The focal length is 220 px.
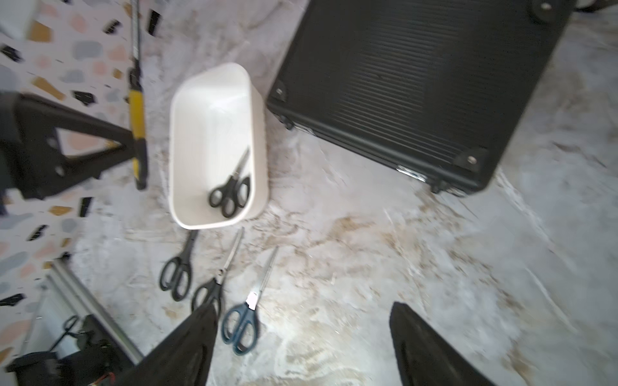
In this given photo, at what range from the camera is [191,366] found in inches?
3.06

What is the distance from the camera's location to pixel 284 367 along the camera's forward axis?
326mm

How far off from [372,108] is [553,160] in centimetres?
21.1

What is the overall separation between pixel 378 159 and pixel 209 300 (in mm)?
351

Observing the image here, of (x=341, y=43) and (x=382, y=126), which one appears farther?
(x=341, y=43)

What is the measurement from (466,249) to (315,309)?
0.699 feet

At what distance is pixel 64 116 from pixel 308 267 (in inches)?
11.71

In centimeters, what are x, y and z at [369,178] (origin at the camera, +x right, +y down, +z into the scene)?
(9.4, -1.8, 31.5)

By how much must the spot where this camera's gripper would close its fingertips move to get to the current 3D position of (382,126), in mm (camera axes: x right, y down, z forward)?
(93, -123, 163)

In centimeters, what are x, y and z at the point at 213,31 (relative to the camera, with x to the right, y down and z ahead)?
(-19.6, -32.4, 46.7)

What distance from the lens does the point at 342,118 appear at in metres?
0.278

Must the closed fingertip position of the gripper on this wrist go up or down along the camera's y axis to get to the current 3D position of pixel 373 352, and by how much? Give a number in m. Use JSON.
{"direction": "down", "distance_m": 0.148}

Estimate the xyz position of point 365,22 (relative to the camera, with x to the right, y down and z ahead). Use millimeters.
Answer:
(79, -204, 280)

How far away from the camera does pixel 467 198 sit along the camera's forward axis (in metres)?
0.270

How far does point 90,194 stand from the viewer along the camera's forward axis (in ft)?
1.926

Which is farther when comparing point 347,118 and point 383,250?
point 383,250

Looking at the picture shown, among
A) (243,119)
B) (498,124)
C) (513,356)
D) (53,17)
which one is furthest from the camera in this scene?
(53,17)

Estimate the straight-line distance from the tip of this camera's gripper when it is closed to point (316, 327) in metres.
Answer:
0.259

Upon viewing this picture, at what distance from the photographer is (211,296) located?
0.374m

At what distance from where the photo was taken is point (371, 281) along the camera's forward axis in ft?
0.976

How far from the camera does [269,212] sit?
0.367 meters

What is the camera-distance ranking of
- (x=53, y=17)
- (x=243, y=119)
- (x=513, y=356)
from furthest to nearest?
1. (x=53, y=17)
2. (x=243, y=119)
3. (x=513, y=356)

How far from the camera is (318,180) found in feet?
1.122

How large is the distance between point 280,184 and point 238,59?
261 mm

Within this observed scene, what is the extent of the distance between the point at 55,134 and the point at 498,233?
429 millimetres

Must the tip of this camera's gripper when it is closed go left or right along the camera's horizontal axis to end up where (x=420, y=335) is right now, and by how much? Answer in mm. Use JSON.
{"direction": "right", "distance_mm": 39}

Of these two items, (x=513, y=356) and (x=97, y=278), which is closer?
(x=513, y=356)
